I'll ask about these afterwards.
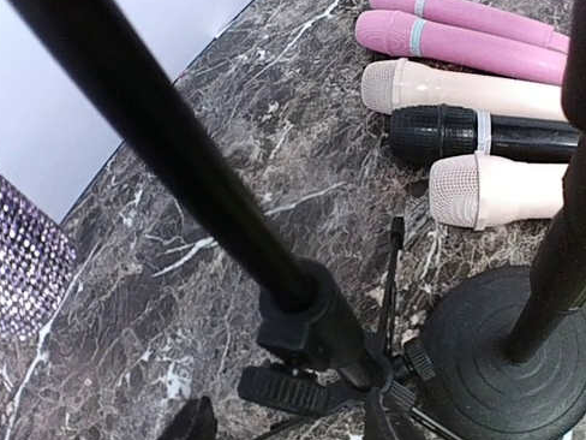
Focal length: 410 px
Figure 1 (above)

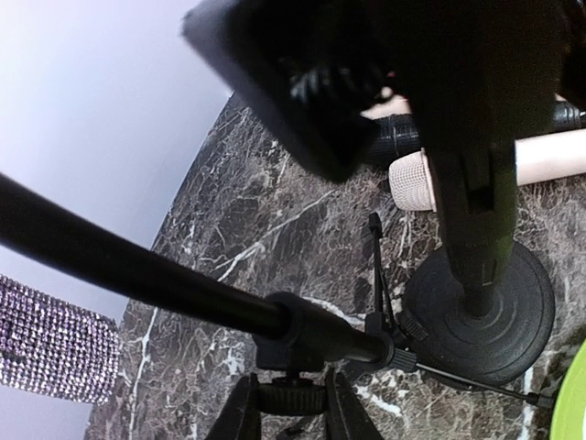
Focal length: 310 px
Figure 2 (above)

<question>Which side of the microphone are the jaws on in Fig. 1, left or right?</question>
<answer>Left.</answer>
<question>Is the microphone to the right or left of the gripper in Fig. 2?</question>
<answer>Left.</answer>
